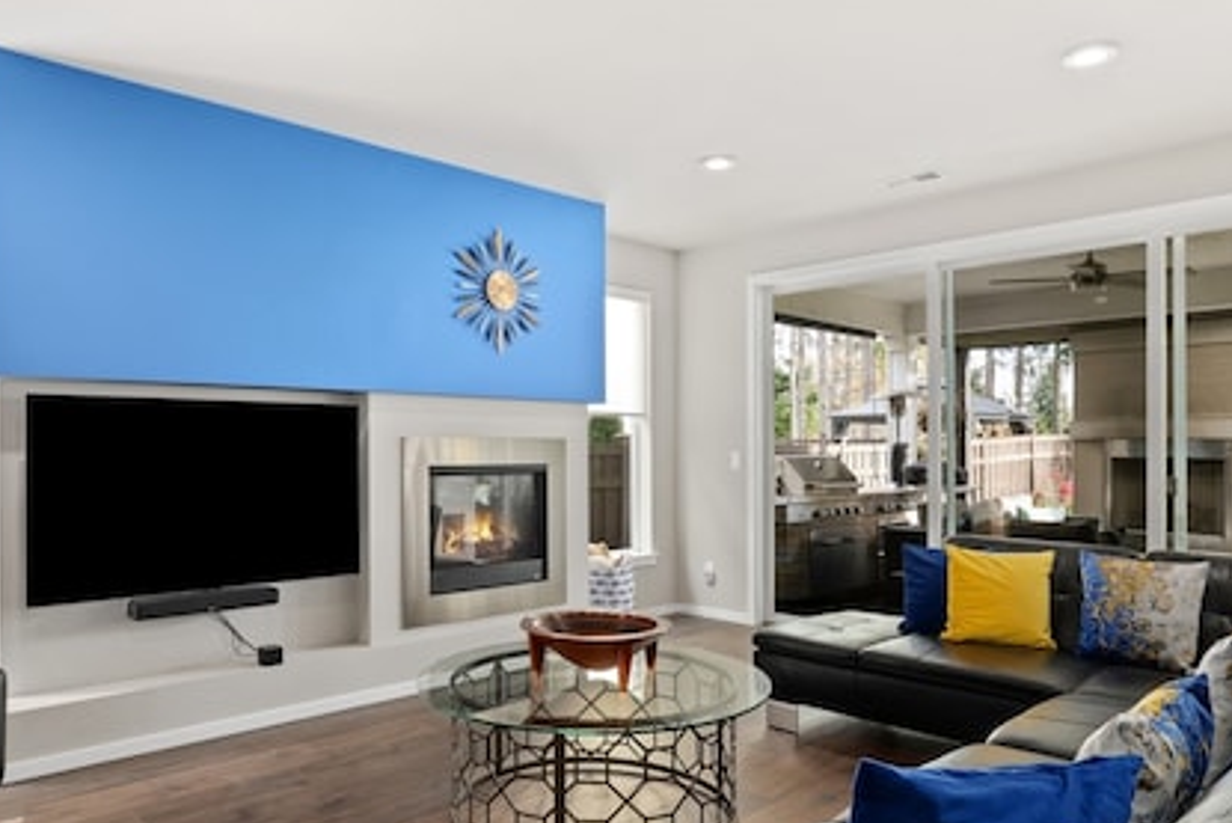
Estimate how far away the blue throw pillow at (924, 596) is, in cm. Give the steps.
Edge pixels: (924, 545), (923, 636)
Physical size: about 39.1 cm
Size in pixels = sqrt((924 - 923)^2 + (636 - 545)^2) = 91 px
Focal length: about 930 px
Depth = focal length * physical size / size in pixels = 930 * 39.1 / 91 = 399.6 cm
